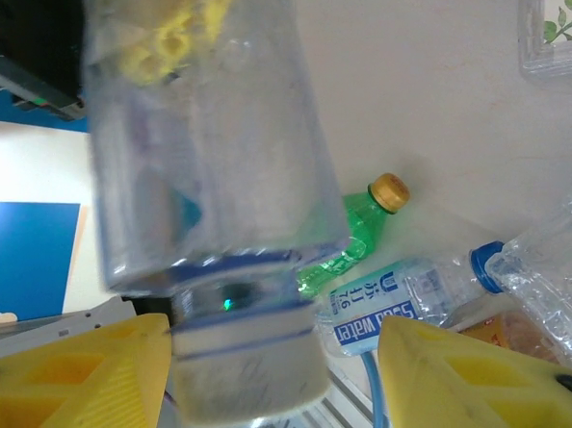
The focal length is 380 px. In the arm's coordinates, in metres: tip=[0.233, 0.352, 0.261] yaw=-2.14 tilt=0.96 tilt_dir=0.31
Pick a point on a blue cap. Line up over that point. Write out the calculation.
Blue cap: pixel (480, 255)
Going straight down, the gripper lands at: (504, 275)
Offset right in the image ≈ -0.022 m
Offset up in the image ≈ 0.008 m
Image right, in the arm's axes = (cos(yaw), sin(yaw)) = (cos(-2.14), sin(-2.14)) = (-0.539, -0.842)
Image up, in the arm's axes = (-sin(yaw), cos(yaw)) = (0.842, -0.539)
Move = offset right * image right + offset up * image up = -0.022 * (-0.539, -0.842) + 0.008 * (0.842, -0.539) = (0.019, 0.014) m
Goal = tip + move = (0.233, 0.352) + (0.019, 0.014) = (0.252, 0.366) m
Distance to move = sqrt(0.019^2 + 0.014^2) = 0.024 m
Lined up already (within 0.02 m)? 0.024 >= 0.02, so no
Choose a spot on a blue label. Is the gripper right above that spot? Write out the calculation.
Blue label: pixel (364, 327)
Going straight down, the gripper lands at: (504, 275)
Offset right in the image ≈ -0.103 m
Offset up in the image ≈ -0.050 m
Image right, in the arm's axes = (cos(yaw), sin(yaw)) = (cos(-2.14), sin(-2.14)) = (-0.539, -0.842)
Image up, in the arm's axes = (-sin(yaw), cos(yaw)) = (0.842, -0.539)
Move = offset right * image right + offset up * image up = -0.103 * (-0.539, -0.842) + (-0.050) * (0.842, -0.539) = (0.013, 0.114) m
Goal = tip + move = (0.233, 0.352) + (0.013, 0.114) = (0.246, 0.466) m
Distance to move = sqrt(0.013^2 + 0.114^2) = 0.115 m
Lined up (within 0.02 m)? 0.115 >= 0.02, so no
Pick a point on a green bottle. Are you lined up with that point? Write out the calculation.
Green bottle: pixel (369, 209)
Going straight down, the gripper lands at: (504, 275)
Offset right in the image ≈ -0.105 m
Offset up in the image ≈ 0.042 m
Image right, in the arm's axes = (cos(yaw), sin(yaw)) = (cos(-2.14), sin(-2.14)) = (-0.539, -0.842)
Image up, in the arm's axes = (-sin(yaw), cos(yaw)) = (0.842, -0.539)
Move = offset right * image right + offset up * image up = -0.105 * (-0.539, -0.842) + 0.042 * (0.842, -0.539) = (0.092, 0.066) m
Goal = tip + move = (0.233, 0.352) + (0.092, 0.066) = (0.325, 0.418) m
Distance to move = sqrt(0.092^2 + 0.066^2) = 0.113 m
Lined up (within 0.02 m)? 0.113 >= 0.02, so no
